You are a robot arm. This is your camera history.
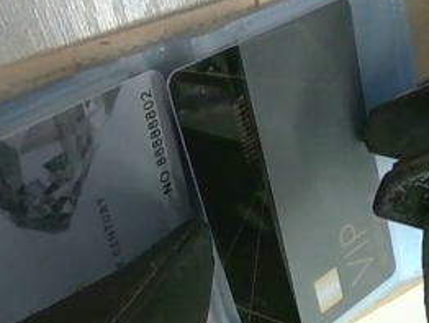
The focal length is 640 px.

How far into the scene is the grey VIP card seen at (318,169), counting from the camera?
16.5 cm.

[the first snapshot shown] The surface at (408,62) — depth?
17.3 cm.

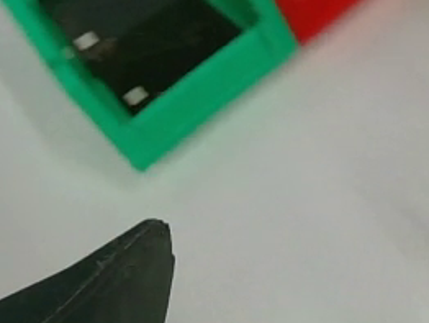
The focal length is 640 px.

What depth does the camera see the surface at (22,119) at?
43.0 cm.

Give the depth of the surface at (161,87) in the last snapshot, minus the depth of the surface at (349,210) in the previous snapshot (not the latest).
23.4 cm.

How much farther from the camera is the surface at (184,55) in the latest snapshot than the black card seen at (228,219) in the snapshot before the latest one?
26.0 cm.

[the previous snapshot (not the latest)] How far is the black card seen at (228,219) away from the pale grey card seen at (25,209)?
4.6 cm.

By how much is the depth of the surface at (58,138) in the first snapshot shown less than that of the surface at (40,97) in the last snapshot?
30.1 cm.

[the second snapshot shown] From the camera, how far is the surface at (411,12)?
40.2 cm.

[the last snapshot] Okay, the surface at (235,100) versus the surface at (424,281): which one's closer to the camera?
The surface at (424,281).

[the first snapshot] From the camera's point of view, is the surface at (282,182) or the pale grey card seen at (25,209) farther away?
The surface at (282,182).

